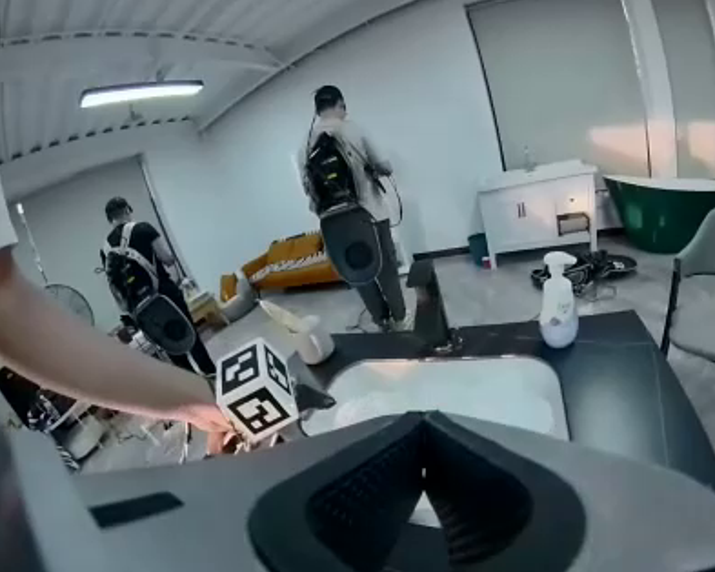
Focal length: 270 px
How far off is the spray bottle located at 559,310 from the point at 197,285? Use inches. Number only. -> 191.3
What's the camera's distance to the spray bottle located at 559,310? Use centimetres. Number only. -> 36.6
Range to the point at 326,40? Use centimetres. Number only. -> 249.7
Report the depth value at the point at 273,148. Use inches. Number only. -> 142.3
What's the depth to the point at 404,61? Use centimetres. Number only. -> 236.0
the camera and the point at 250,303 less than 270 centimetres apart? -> No
